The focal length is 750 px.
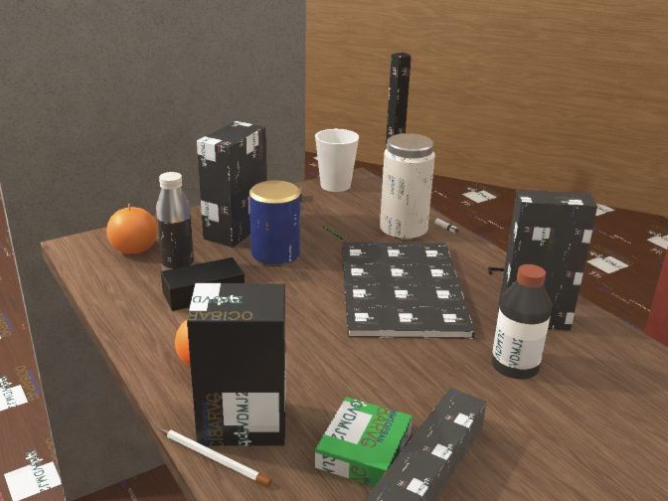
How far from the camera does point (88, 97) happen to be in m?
1.337

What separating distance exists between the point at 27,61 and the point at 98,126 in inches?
6.74

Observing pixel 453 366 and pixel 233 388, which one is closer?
pixel 233 388

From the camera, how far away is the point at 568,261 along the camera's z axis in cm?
93.3

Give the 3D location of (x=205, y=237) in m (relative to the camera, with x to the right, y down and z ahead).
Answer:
(-0.203, -0.021, 1.172)

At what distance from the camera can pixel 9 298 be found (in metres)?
2.436

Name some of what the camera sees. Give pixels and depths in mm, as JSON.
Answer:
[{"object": "box", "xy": [230, 180], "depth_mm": 1100}, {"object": "book", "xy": [403, 291], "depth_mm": 1033}, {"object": "jar", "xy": [407, 186], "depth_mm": 1141}]

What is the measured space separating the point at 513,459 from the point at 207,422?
317 mm

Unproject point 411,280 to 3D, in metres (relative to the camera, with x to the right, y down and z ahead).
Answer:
(0.109, 0.043, 1.059)

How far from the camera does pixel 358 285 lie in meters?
1.043

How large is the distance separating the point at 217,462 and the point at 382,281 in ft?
1.281

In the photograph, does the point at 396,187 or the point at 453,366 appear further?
the point at 396,187

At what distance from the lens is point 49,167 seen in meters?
1.350

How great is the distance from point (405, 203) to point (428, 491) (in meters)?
0.548

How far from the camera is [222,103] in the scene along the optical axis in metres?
1.489

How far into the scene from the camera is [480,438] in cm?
80.0

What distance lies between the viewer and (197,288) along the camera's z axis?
2.462 ft

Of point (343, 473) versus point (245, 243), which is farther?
point (245, 243)
